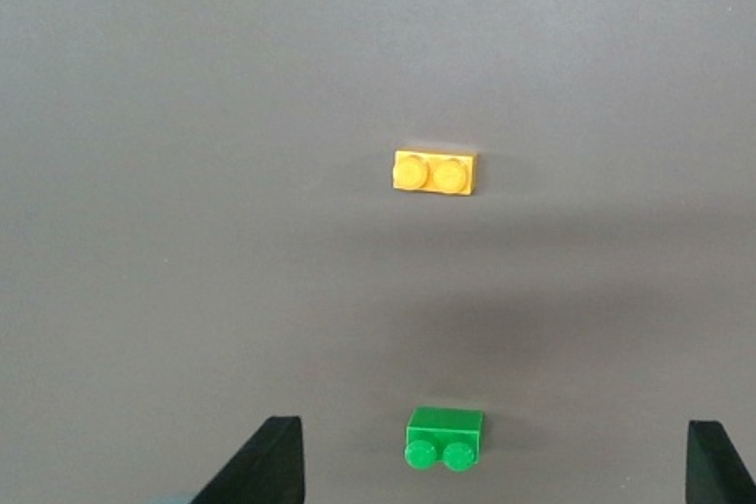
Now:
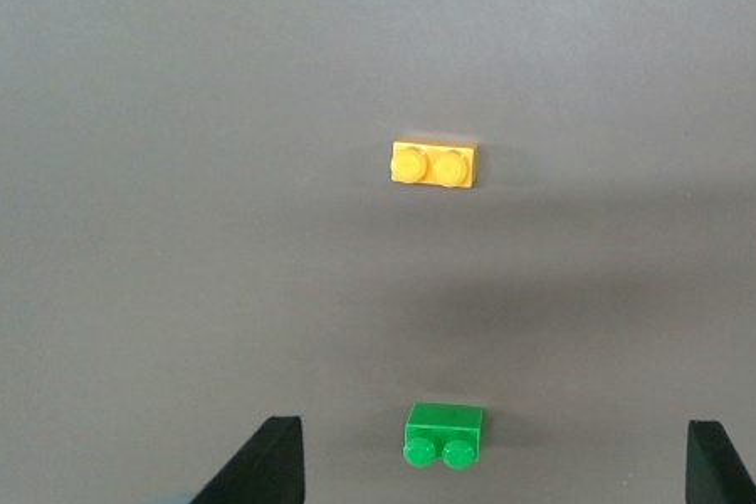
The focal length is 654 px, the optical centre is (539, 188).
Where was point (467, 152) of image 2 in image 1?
[467, 160]
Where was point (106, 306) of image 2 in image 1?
[115, 312]
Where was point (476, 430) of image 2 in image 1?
[476, 433]
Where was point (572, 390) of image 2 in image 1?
[569, 394]
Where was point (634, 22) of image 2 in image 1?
[627, 35]
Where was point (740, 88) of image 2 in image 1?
[730, 97]
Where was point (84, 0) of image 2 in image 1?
[99, 16]
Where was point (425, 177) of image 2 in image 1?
[426, 184]
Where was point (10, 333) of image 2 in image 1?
[22, 339]
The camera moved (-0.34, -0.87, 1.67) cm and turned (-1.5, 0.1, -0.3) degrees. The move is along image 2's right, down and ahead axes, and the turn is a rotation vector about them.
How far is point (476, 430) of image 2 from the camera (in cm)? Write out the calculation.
Same point in image 1: (476, 433)
Lens distortion: small
With the camera's turn undone = (476, 433) rotated by (1.5, -0.1, 0.3) degrees = (474, 413)
Disparity in y = 413 − 430 = -17 px
Pixels from centre = 413 − 188 = 225 px
Depth = (focal length × move down − pixels from centre × move ahead) ÷ disparity = (654 × (-0.87) − 225 × 1.67) ÷ (-17) = (-568.98 − 375.75) ÷ (-17) = -944.73 ÷ (-17) = 55.6 cm
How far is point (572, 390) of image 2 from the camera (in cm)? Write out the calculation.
Same point in image 1: (569, 394)
Lens distortion: small
With the camera's turn undone = (569, 394) rotated by (1.5, -0.1, 0.3) degrees = (567, 375)
Disparity in y = 375 − 390 = -15 px
Pixels from centre = 375 − 188 = 187 px
Depth = (focal length × move down − pixels from centre × move ahead) ÷ disparity = (654 × (-0.87) − 187 × 1.67) ÷ (-15) = (-568.98 − 312.29) ÷ (-15) = -881.27 ÷ (-15) = 58.8 cm
